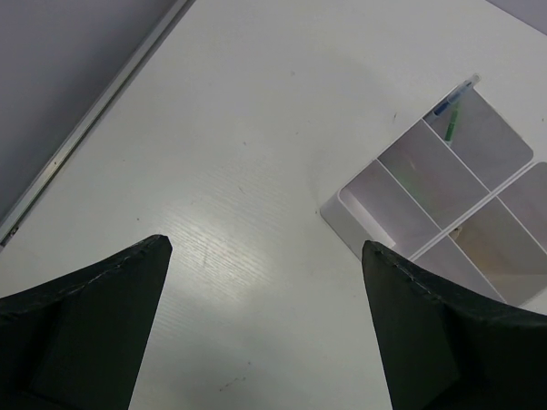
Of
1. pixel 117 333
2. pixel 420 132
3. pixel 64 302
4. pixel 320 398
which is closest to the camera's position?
pixel 64 302

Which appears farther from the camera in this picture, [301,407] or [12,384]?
[301,407]

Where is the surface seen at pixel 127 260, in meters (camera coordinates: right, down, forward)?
(-0.046, 0.018, 0.113)

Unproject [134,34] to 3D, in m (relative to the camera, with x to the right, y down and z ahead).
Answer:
(-0.175, -0.215, 0.446)

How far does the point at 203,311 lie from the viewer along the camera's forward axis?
0.37 meters

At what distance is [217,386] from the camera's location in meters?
0.35

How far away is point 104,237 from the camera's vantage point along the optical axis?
1.217ft

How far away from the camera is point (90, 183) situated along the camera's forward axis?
38.2 centimetres

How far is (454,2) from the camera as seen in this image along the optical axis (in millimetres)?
520

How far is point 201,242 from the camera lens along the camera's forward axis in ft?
1.26

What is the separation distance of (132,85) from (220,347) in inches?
12.19

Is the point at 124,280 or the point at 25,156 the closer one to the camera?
the point at 124,280

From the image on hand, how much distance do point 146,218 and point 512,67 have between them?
540mm

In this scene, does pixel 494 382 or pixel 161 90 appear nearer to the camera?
pixel 494 382

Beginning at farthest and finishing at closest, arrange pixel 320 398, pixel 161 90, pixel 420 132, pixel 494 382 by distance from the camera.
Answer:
pixel 161 90, pixel 320 398, pixel 420 132, pixel 494 382

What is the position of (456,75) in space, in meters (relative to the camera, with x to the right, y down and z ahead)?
(0.254, -0.180, 0.487)

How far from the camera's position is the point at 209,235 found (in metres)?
0.39

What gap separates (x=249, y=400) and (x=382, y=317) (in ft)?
0.95

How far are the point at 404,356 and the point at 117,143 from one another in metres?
0.38

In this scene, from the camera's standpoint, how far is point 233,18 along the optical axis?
0.46m

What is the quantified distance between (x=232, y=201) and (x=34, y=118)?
0.723 feet

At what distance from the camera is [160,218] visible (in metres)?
0.38

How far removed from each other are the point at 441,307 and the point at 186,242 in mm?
331
